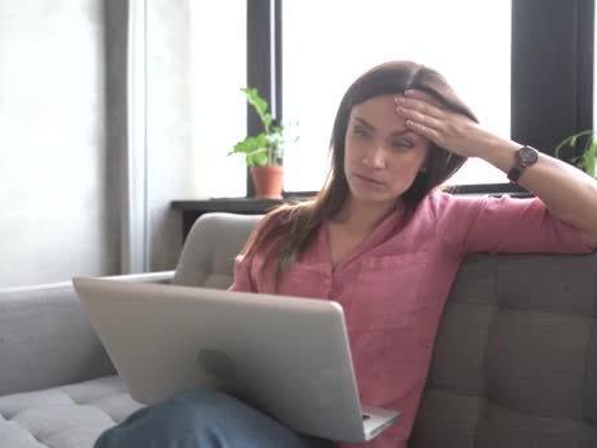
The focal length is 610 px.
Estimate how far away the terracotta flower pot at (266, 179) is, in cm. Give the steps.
Opposite edges: (267, 164), (267, 198)
Physical size ≈ 13.0 cm
Apparent size = 198 − 164 = 34 px
Depth = focal length × physical size ÷ apparent size = 610 × 13.0 ÷ 34 = 233.2 cm
